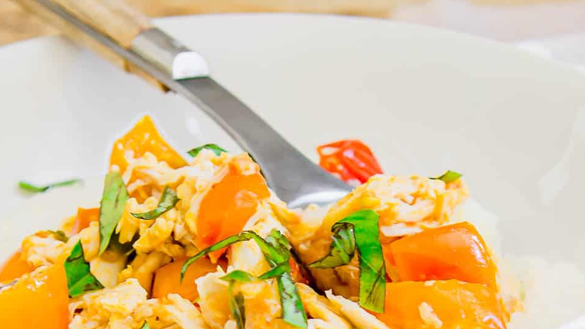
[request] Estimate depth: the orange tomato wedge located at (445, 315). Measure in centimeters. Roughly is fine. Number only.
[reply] 31
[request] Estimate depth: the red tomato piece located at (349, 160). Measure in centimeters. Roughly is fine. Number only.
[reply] 40
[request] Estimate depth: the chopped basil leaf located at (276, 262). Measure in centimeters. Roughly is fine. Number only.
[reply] 32
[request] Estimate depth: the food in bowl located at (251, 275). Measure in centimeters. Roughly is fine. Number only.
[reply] 31
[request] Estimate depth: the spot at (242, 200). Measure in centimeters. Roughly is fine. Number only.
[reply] 33
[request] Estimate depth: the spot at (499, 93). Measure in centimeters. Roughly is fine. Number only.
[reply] 43
